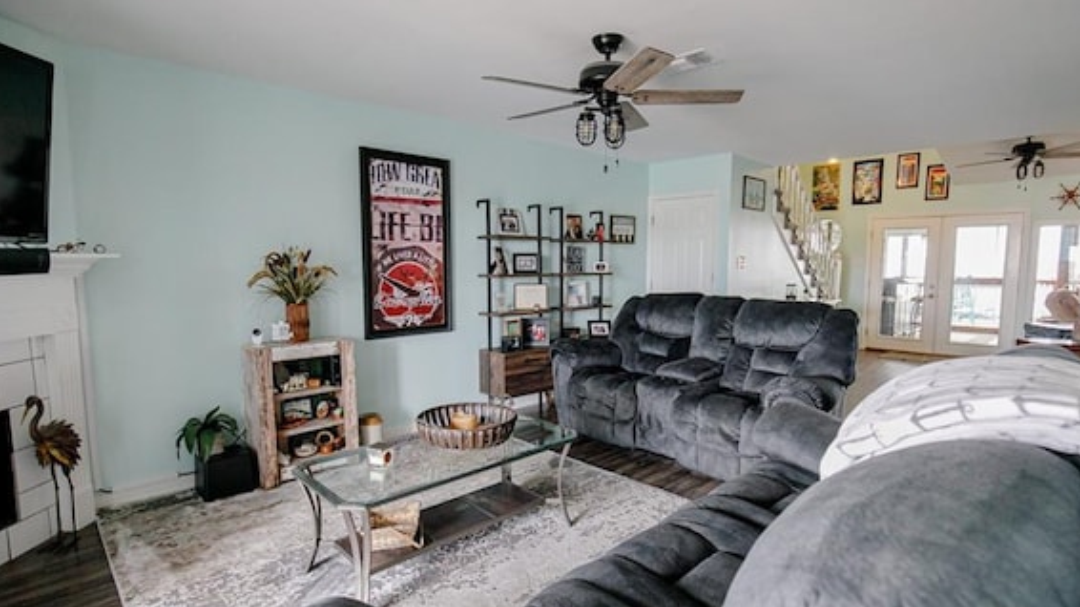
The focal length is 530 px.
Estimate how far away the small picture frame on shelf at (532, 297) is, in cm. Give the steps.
Edge pixels: (513, 297), (548, 297)
Actual size ≈ 30.8 cm
Size in pixels = 548 - 513 = 35 px
Distance from the camera = focal length · actual size / size in pixels = 530 · 30.8 / 35 = 466.4 cm
